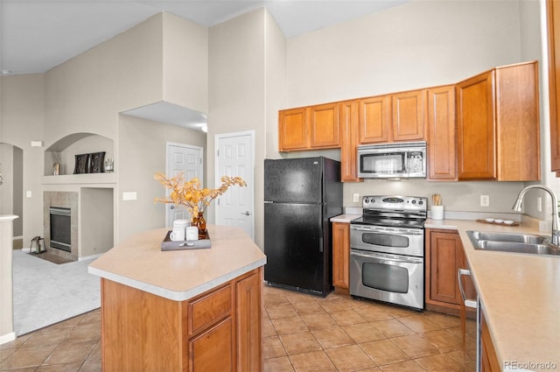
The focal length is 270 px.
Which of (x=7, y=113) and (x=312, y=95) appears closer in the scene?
(x=312, y=95)

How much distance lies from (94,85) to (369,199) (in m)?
4.83

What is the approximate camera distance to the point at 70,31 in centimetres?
415

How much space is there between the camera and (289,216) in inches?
132

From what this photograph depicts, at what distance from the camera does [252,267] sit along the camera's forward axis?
149 cm

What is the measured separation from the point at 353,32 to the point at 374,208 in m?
2.46

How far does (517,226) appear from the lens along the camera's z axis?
2.56 meters

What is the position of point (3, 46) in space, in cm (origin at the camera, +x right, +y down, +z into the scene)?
(-451, -227, 446)

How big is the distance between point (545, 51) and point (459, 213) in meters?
1.69

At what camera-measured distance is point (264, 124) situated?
146 inches

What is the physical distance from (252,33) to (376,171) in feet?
8.30

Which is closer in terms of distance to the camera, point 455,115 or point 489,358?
point 489,358

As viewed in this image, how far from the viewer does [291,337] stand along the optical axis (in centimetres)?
237

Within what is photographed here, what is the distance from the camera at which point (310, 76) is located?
13.6 ft

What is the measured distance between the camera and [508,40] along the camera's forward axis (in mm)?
2969

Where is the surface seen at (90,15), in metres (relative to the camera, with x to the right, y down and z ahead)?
(-2.60, -2.35, 3.76)

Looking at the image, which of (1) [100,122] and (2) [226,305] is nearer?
(2) [226,305]

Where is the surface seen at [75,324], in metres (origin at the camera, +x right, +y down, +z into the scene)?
(-1.93, 1.31, 2.59)

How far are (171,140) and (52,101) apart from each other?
2.72 meters

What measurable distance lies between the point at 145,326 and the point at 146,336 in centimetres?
4

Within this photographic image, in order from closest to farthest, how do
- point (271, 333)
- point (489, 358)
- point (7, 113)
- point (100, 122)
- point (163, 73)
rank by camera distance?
point (489, 358), point (271, 333), point (163, 73), point (100, 122), point (7, 113)

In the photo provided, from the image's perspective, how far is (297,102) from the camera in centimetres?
423

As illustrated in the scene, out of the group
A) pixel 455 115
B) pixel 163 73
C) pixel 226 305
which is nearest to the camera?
pixel 226 305
